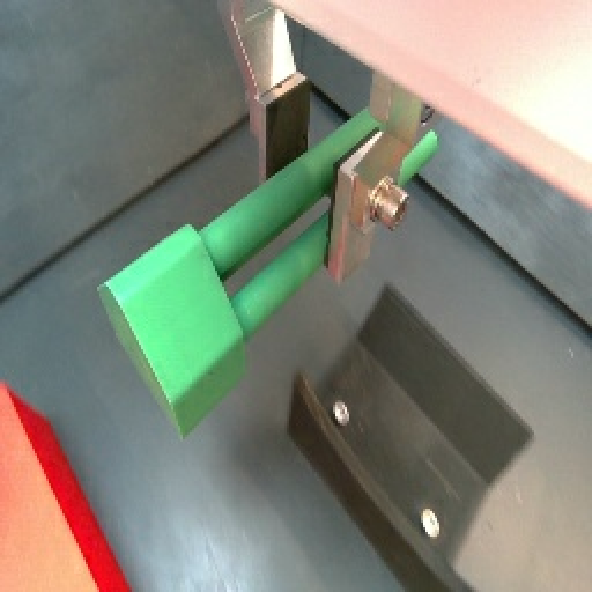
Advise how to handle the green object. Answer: Keep a firm grip on its rods so that the heavier-looking block end doesn't tilt or twist.
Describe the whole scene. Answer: A green piece with a faceted block-like end and two parallel rods is held up by metal gripper fingers above a dark grey surface. Below it on the right is a dark channel-shaped bracket fastened with two screws. Part of a red object shows at the lower left, and a pale pinkish surface fills the upper right corner.
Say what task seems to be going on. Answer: A gripper seems to be moving a green part, perhaps to place it in the dark bracket below.
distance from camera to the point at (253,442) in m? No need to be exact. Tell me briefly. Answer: 0.25 m, roughly.
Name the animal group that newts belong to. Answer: Newts are amphibians.
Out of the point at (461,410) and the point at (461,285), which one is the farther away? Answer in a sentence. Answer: The point at (461,285) is farther.
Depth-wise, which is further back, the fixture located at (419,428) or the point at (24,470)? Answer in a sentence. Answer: That's the fixture located at (419,428).
